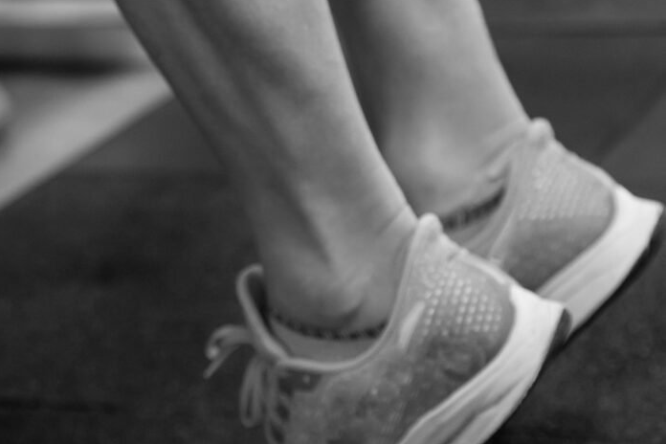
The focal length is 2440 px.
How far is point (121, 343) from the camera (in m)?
1.91
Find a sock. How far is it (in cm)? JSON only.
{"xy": [321, 340], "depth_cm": 148.1}
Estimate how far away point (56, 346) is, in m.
1.92
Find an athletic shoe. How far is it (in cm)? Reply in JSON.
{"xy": [366, 416], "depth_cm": 146.0}
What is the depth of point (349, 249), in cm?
146.4
